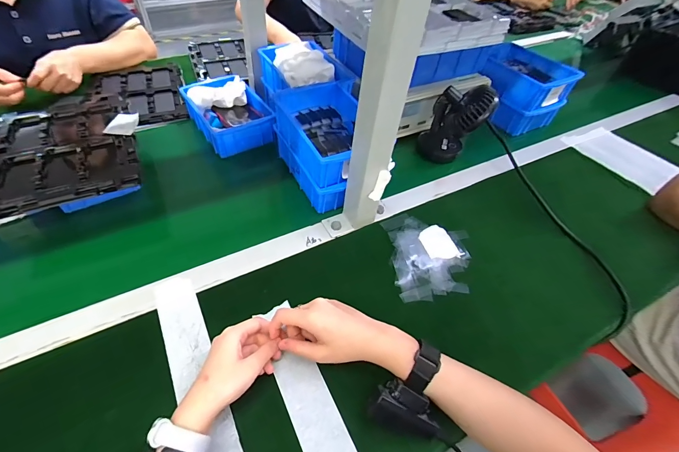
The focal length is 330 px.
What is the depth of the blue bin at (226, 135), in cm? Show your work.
Opposite edges: (216, 78), (246, 151)
Actual size: about 16.8 cm
Apparent size = sqrt((246 - 216)^2 + (151 - 78)^2) = 79 px
Distance = focal length * actual size / apparent size = 330 * 16.8 / 79 = 70.2 cm
